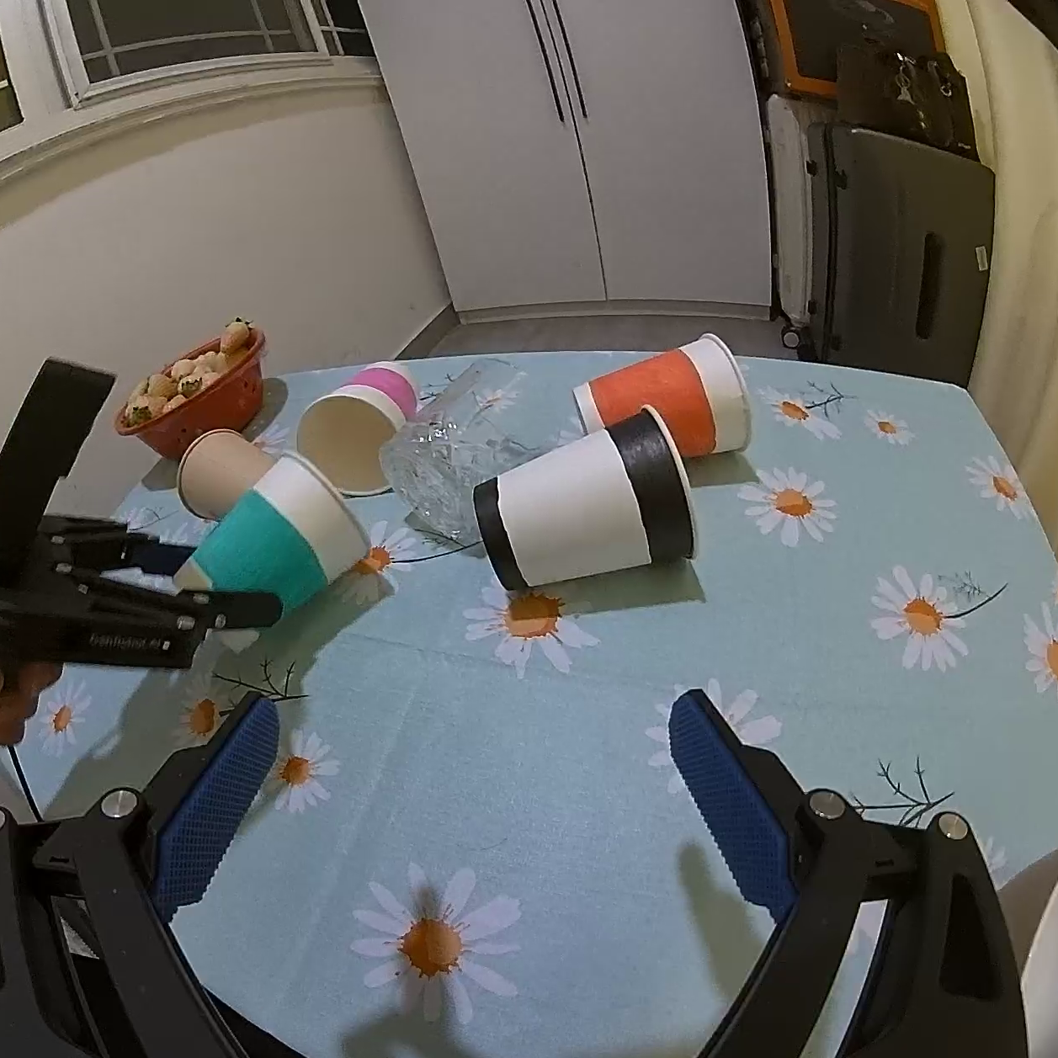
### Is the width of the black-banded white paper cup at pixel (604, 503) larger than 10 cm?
No

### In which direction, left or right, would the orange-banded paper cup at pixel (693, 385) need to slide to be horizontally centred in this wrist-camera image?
Left

